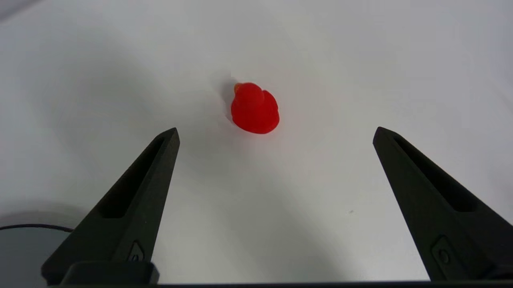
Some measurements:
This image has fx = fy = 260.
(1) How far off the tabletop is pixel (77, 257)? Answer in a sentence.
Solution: Pixel (77, 257) is 0.187 m above the tabletop.
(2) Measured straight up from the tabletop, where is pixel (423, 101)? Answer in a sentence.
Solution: Relative to the tabletop, the height of pixel (423, 101) is 0.000 m.
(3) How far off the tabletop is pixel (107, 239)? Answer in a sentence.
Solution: Relative to the tabletop, the height of pixel (107, 239) is 0.184 m.
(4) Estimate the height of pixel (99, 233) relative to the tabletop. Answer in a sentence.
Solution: Pixel (99, 233) is 0.182 m above the tabletop.
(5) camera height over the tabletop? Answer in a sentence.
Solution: The camera is 0.258 m above the tabletop.
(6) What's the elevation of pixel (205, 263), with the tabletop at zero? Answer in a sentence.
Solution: Relative to the tabletop, the height of pixel (205, 263) is 0.000 m.
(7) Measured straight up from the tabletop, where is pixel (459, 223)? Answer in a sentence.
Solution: Pixel (459, 223) is 0.189 m above the tabletop.
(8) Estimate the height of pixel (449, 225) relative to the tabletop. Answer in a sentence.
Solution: Pixel (449, 225) is 0.185 m above the tabletop.
